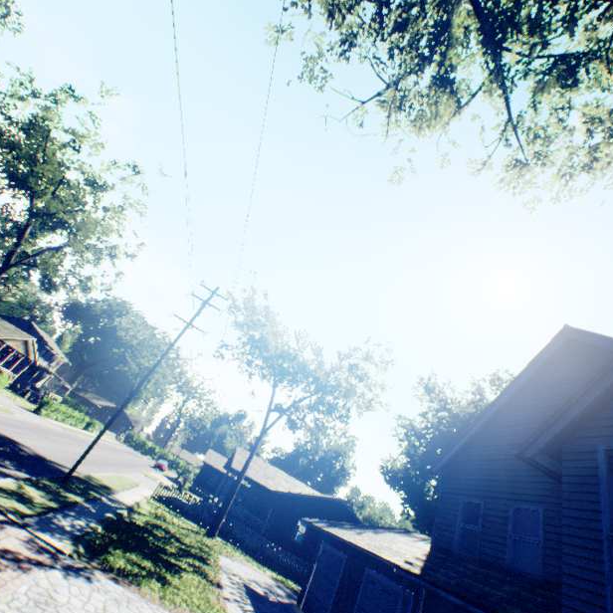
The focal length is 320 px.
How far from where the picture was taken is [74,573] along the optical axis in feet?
25.0

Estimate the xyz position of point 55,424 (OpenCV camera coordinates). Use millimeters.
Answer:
(-27262, 12765, 34871)

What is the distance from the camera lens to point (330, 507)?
3040cm

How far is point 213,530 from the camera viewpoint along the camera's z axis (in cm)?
2152

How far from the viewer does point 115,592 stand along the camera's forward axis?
7834 millimetres

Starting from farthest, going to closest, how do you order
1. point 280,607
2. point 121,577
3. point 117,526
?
point 280,607 → point 117,526 → point 121,577

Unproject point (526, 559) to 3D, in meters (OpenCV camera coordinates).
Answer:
(7.89, 9.05, 11.52)

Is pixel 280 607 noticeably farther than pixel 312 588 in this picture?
No

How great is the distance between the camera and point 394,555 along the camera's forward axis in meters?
11.2

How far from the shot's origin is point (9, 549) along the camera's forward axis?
6.97 meters

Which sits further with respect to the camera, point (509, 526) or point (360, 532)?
point (360, 532)

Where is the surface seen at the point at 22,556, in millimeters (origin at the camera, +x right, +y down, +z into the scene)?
(-6177, 5436, 7038)

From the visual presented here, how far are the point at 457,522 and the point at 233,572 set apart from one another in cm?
1181

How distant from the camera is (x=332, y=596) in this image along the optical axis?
14.5 m

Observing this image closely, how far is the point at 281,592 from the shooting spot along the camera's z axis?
17497 mm

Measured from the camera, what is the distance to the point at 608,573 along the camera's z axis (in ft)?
18.4

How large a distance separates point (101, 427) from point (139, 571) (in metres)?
55.3

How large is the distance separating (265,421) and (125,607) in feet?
62.2

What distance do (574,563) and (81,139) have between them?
34.9 m

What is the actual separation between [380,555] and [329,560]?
7274mm

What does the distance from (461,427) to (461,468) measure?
32.0 metres

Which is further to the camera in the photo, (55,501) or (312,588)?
(312,588)

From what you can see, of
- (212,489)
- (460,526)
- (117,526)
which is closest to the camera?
(460,526)
